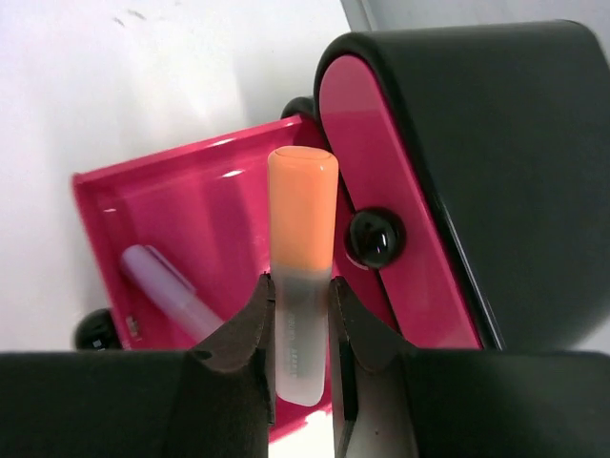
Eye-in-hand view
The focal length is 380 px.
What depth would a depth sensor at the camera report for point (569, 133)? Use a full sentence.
From the look of it, point (569, 133) is 8.1in from the camera.
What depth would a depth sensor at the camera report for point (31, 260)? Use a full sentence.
From the look of it, point (31, 260) is 9.6in from the camera.
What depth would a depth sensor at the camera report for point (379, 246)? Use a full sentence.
From the look of it, point (379, 246) is 6.6in from the camera.
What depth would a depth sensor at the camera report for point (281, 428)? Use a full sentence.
From the look of it, point (281, 428) is 8.0in from the camera.
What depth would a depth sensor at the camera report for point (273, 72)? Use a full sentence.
From the look of it, point (273, 72) is 13.8in from the camera.
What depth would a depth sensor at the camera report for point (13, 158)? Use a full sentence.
From the look of it, point (13, 158) is 9.9in from the camera.
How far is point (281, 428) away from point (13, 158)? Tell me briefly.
Straight-line distance, point (281, 428) to point (13, 158): 9.7in.
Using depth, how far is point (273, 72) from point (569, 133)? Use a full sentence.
The direct distance between point (273, 72) and point (569, 133) works out to 9.8in.
